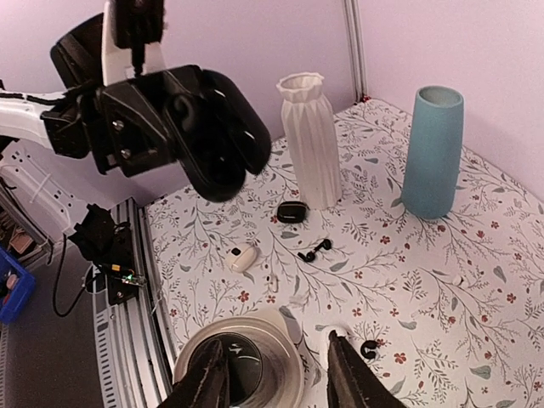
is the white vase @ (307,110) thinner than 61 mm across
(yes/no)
No

